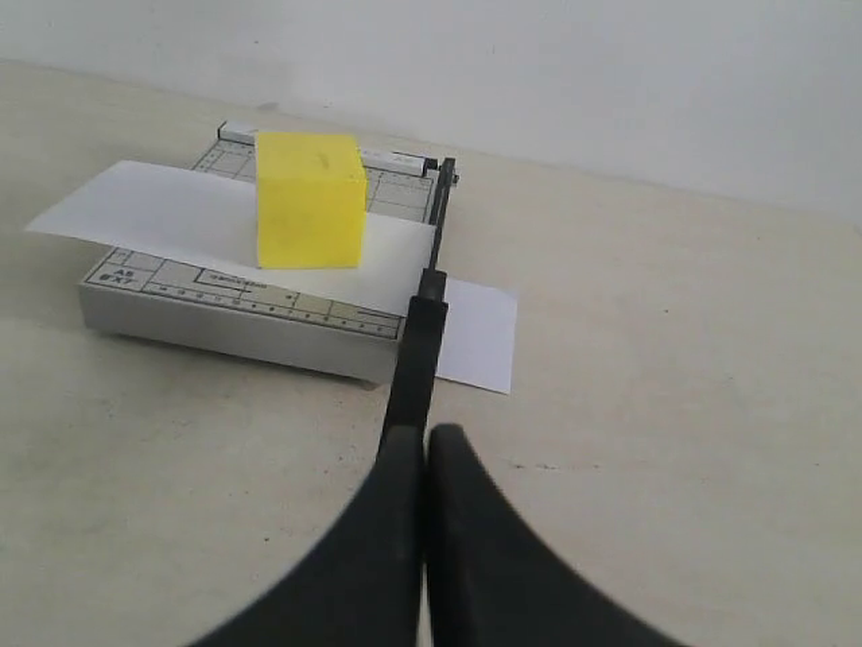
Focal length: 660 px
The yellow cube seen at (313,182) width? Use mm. 57 mm
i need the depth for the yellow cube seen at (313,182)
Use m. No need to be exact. 0.35 m
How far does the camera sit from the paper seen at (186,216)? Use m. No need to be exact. 0.41 m
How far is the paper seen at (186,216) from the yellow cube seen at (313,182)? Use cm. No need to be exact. 10 cm
